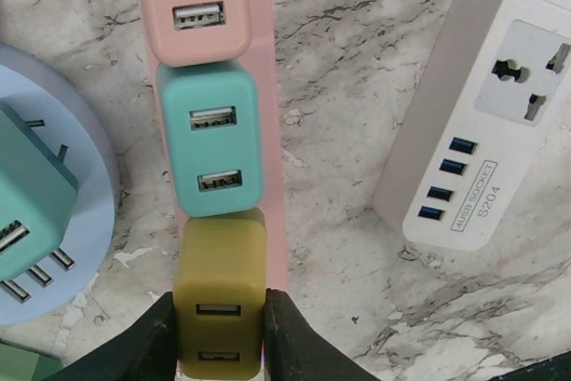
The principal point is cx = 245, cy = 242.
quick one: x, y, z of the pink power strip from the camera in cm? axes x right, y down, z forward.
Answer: (0.5, -6.4, 16.4)
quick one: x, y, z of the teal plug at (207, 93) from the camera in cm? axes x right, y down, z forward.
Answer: (-1.0, -3.9, 12.1)
